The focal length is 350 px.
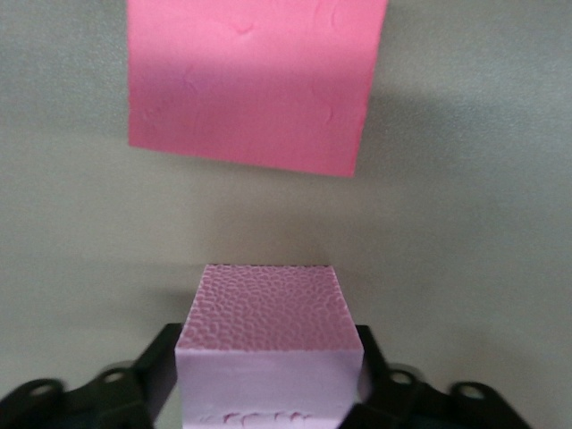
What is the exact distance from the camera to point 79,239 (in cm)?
15.7

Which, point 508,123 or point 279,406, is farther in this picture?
point 508,123

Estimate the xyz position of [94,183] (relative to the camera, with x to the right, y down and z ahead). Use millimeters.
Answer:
(-84, -15, 149)

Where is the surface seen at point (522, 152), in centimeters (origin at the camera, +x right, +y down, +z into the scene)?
(10.5, -3.0, 15.4)

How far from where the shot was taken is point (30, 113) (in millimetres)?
138

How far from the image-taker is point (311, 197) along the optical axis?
156 millimetres

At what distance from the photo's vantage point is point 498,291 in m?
0.178

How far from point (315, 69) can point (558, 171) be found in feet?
0.458

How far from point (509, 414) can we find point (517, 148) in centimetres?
11.2

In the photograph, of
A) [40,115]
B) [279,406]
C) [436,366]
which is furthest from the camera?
[436,366]

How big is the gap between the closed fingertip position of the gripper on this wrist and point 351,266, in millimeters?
56

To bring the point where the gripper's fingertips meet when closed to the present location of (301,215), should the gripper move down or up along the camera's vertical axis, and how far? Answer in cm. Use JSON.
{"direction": "up", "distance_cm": 6.3}

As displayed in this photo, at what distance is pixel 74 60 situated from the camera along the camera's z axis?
0.133 meters

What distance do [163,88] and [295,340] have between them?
86mm

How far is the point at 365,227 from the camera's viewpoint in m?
0.162

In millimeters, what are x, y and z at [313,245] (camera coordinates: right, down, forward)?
(12, 13, 164)

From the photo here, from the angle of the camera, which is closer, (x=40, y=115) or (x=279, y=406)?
(x=279, y=406)

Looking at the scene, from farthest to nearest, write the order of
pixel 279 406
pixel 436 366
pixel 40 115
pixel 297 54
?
pixel 436 366 > pixel 40 115 > pixel 279 406 > pixel 297 54

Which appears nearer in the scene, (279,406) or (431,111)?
(279,406)

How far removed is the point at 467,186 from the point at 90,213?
0.171 meters

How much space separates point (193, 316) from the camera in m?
0.125

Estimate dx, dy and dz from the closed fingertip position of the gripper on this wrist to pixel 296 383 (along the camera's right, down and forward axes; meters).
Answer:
(0.013, -0.007, -0.048)

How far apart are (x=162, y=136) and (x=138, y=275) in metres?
0.100

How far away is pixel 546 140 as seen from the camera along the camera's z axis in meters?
0.153

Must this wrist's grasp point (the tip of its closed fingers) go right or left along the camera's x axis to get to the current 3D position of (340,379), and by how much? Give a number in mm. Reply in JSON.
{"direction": "right", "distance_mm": 28}

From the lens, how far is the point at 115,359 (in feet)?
0.592

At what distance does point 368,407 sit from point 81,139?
0.475 ft
